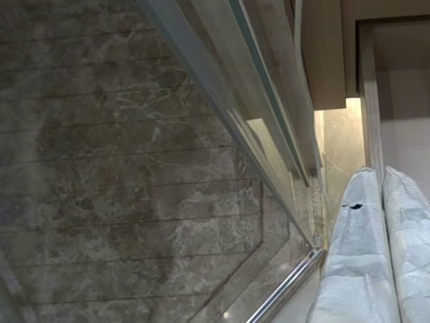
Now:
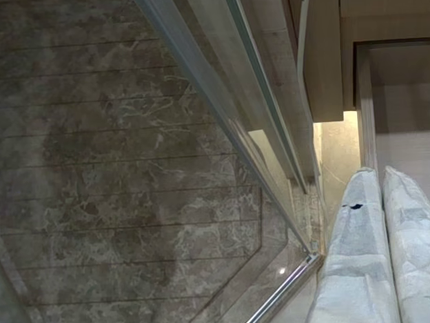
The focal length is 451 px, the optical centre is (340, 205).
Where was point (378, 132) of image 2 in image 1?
[383, 119]
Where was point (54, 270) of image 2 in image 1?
[49, 268]
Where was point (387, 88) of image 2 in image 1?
[392, 73]
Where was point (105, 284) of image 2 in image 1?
[101, 282]
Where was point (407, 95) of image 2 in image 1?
[413, 80]
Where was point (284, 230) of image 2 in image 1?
[286, 225]
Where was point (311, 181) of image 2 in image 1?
[313, 173]
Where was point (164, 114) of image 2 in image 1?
[161, 106]
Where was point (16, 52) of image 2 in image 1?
[9, 44]
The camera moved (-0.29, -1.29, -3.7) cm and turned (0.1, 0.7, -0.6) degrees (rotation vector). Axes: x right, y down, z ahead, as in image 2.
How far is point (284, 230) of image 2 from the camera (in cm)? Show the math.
Match in image 1: (286, 225)
Lens distortion: small
Corrected for the turn = (286, 225) rotated by (-0.1, -0.7, 0.6) degrees = (280, 225)
Disparity in y = 225 - 230 = -5 px, too small to triangulate
Depth by eye ≈ 93.1 cm
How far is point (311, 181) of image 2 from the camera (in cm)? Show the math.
Match in image 1: (313, 173)
Lens distortion: small
Corrected for the turn = (313, 173) rotated by (-0.1, -0.7, 0.6) degrees = (308, 173)
Disparity in y = 173 - 181 = -8 px, too small to triangulate
Depth by eye ≈ 90.2 cm
